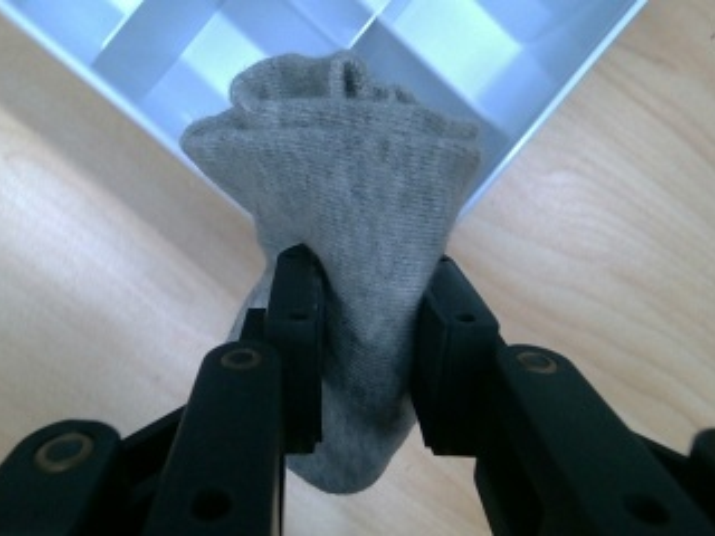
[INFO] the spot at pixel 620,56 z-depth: 0.240 m
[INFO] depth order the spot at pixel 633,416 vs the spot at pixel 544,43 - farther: The spot at pixel 633,416
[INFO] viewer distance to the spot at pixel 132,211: 0.213 m
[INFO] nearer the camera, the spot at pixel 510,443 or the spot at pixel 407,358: The spot at pixel 510,443
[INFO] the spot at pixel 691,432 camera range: 0.267 m
